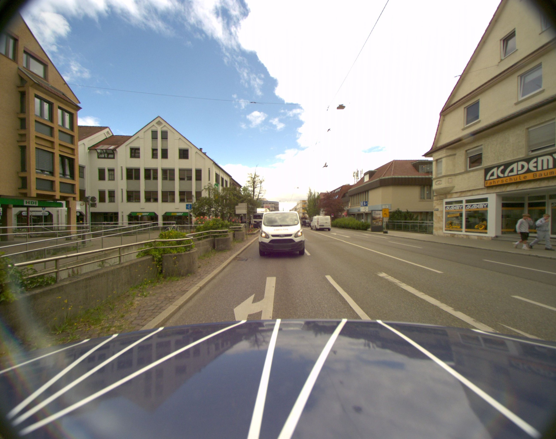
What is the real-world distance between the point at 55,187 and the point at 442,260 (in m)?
22.1

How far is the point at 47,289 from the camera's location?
267 centimetres

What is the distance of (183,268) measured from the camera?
5104mm

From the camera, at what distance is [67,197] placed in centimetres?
1361

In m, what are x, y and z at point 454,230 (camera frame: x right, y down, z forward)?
(13.52, 0.72, 15.10)

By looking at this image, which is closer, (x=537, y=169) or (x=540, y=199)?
(x=537, y=169)

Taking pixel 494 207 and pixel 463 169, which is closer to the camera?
pixel 494 207

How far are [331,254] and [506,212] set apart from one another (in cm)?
1372

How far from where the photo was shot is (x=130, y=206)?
29101 mm

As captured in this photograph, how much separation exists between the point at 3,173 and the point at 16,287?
1553 centimetres

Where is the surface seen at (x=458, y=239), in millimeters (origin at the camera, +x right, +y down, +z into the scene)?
(13119, 1334, 14244)

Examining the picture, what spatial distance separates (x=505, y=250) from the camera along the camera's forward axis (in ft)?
32.0

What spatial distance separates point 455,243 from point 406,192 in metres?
20.3

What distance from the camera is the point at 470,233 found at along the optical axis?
13.9m

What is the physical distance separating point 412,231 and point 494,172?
1370cm

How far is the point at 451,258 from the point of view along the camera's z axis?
796 centimetres

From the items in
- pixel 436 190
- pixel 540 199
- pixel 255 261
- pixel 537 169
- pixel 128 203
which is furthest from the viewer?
pixel 128 203

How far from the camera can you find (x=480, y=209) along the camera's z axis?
1311cm

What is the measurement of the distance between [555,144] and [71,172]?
28.9m

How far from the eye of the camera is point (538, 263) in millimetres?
7238

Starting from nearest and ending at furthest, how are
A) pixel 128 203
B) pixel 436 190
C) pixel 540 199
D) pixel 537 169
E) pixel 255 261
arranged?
1. pixel 255 261
2. pixel 537 169
3. pixel 540 199
4. pixel 436 190
5. pixel 128 203

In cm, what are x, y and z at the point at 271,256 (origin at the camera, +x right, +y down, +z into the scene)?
(-31, 142, 801)

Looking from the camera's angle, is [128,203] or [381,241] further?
[128,203]
